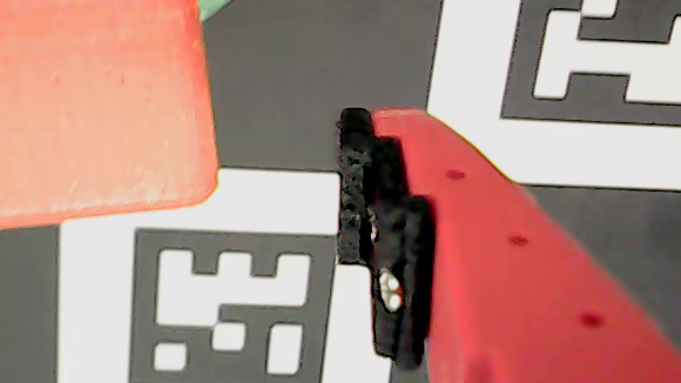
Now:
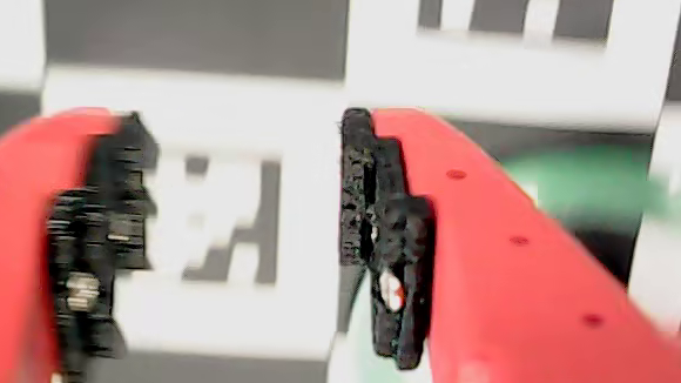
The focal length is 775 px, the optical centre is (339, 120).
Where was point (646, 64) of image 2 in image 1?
out of view
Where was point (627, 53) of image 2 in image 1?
out of view
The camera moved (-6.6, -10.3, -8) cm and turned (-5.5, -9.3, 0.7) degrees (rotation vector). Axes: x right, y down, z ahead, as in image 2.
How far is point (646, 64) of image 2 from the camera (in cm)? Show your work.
Match in image 1: out of view, so can't triangulate
Estimated depth ~ 17.8 cm
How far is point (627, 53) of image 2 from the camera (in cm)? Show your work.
Match in image 1: out of view, so can't triangulate
Estimated depth ~ 17.7 cm
